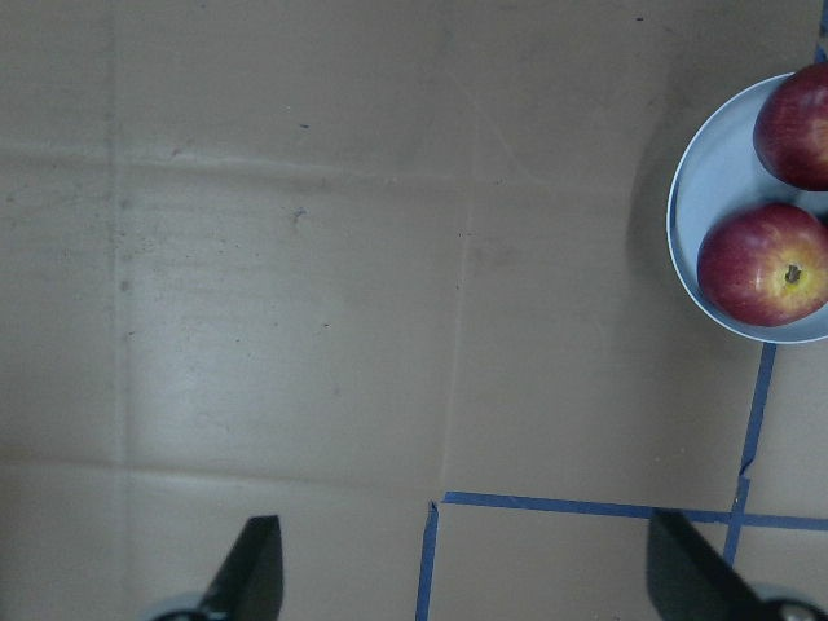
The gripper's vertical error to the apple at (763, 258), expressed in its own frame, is 6.9 centimetres up.
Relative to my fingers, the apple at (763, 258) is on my right.
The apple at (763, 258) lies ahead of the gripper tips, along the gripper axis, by 21.2 centimetres.
